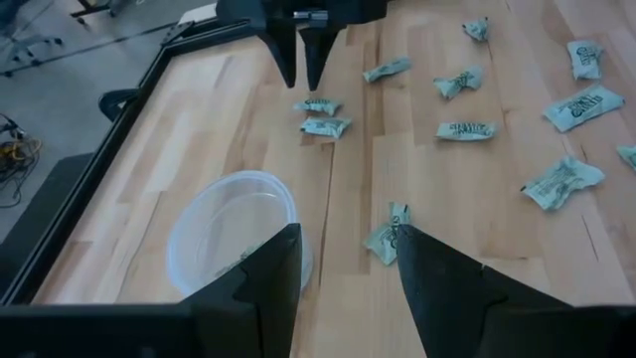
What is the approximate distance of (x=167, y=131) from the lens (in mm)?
489

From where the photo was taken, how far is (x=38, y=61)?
342.6 centimetres

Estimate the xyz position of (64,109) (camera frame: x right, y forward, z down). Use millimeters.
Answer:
(-2145, 2659, -602)

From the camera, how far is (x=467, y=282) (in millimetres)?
66

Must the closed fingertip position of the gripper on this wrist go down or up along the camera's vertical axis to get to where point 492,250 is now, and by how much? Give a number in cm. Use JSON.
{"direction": "down", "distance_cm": 3.5}

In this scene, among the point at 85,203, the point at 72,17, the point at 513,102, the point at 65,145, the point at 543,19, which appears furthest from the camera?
the point at 72,17

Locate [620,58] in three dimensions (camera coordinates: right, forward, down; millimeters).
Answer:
(296, 315, -122)

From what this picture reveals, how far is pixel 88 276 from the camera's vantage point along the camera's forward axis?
37.1cm

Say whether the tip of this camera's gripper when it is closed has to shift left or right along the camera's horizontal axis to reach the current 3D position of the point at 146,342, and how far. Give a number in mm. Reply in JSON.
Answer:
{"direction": "left", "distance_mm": 30}

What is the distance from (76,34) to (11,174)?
216.7 cm

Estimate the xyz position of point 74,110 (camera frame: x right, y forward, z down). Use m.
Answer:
(-2.014, 2.598, -0.579)

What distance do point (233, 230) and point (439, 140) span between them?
0.220 metres

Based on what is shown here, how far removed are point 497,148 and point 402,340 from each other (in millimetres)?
193

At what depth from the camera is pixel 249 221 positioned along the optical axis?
0.957ft

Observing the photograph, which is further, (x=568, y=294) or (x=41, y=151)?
(x=41, y=151)

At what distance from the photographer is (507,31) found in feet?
1.260

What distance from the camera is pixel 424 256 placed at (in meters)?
0.082

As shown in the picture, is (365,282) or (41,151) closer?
(365,282)

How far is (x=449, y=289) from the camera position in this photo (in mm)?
70

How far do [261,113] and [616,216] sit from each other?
0.383 meters

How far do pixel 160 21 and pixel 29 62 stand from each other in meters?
1.687

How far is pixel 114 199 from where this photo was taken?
436 millimetres

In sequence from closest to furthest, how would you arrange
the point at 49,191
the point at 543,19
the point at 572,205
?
the point at 572,205 < the point at 543,19 < the point at 49,191

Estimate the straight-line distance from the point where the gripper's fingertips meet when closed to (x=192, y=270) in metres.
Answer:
0.183

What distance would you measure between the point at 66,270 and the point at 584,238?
535 millimetres

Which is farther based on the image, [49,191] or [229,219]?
[49,191]

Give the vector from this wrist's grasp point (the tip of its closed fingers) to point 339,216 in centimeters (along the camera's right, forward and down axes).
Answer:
(0.8, 20.5, 1.4)
